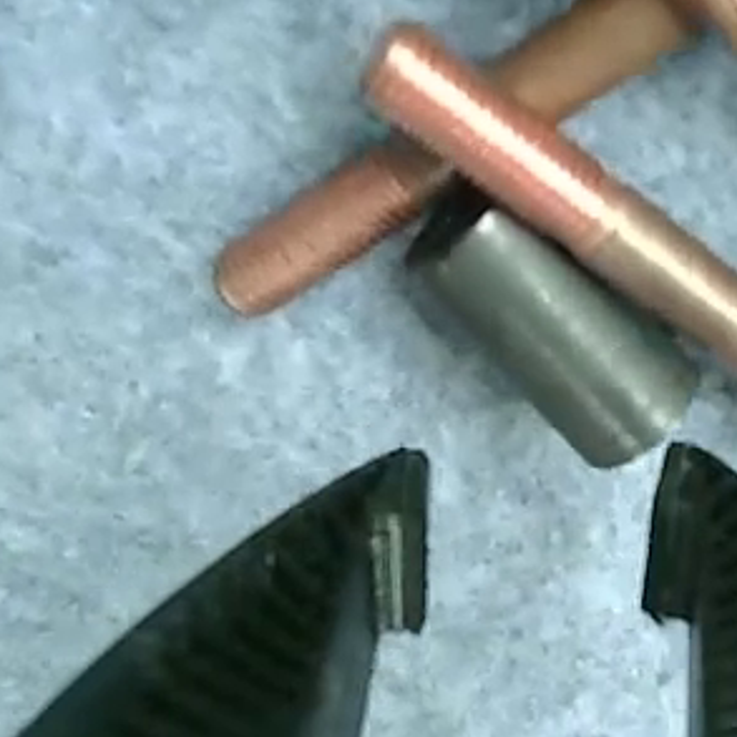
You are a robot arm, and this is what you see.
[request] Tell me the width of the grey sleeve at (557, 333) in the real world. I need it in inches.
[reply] I'd put it at 0.6 in.
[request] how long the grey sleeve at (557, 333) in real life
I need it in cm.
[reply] 3.7 cm, roughly.
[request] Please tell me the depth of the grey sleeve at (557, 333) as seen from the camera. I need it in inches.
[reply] The camera is 4.8 in from the grey sleeve at (557, 333).
